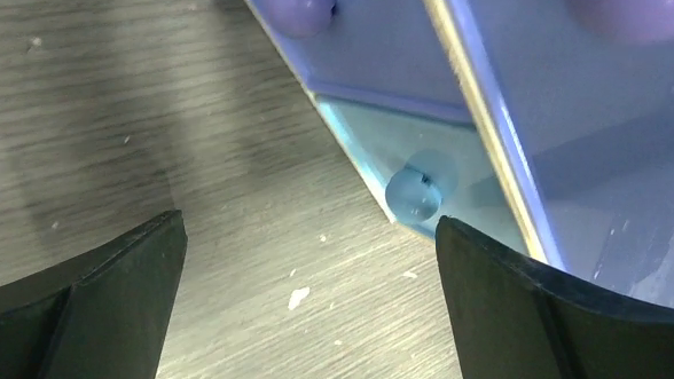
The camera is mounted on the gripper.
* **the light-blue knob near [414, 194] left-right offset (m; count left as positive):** -0.035
